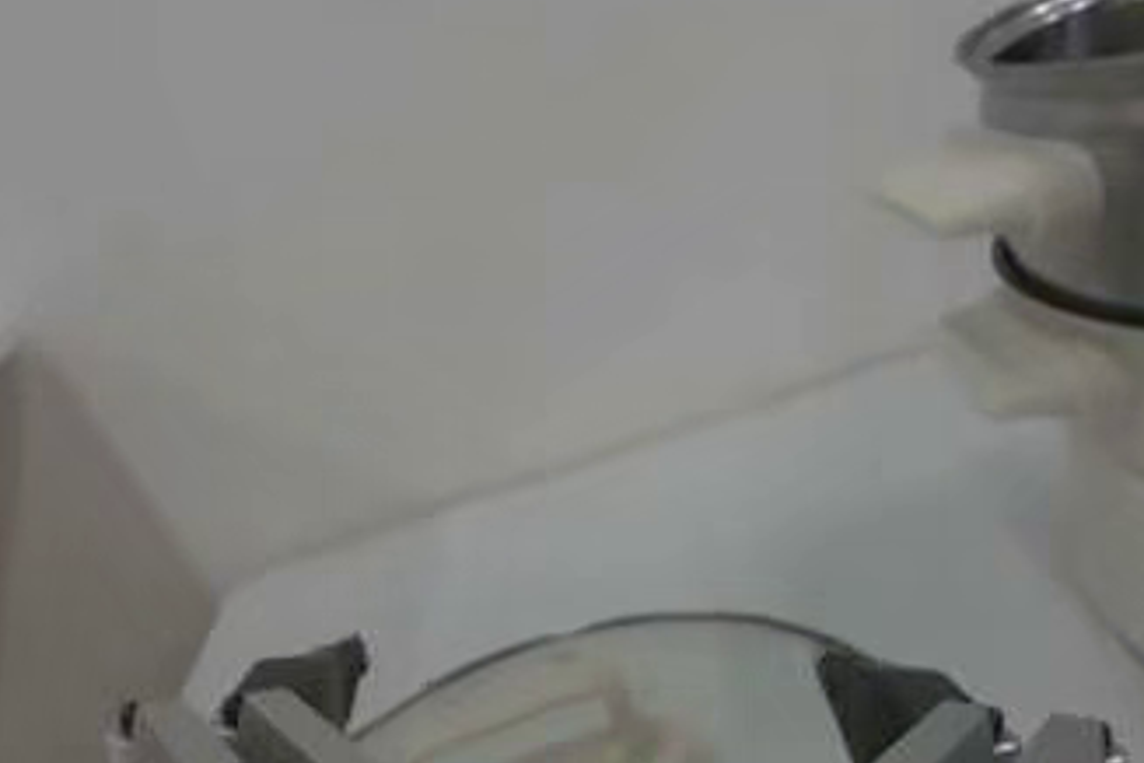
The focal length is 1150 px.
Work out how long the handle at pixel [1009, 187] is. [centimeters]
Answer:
roughly 6.4 cm
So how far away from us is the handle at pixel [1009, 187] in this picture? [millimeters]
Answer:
roughly 318 mm
